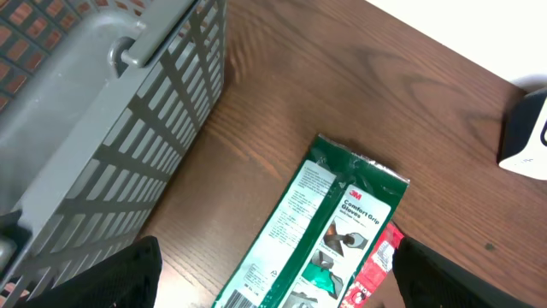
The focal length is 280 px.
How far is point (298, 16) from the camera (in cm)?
46.8
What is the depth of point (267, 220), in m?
0.389
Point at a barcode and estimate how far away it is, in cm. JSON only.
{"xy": [236, 296], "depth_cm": 35.7}
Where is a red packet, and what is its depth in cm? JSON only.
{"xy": [377, 266], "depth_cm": 35.9}
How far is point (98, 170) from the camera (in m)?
0.179
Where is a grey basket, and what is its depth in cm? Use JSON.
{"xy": [108, 103], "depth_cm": 16.1}
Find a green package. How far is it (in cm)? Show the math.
Pixel: (310, 249)
Edge pixels: (268, 217), (357, 272)
Span in pixels = sqrt((357 - 268)**2 + (272 - 217)**2) = 105 px
Real span ~ 13.3 cm
Distance = focal length * real span / span in pixels = 280 * 13.3 / 105 = 35.5 cm
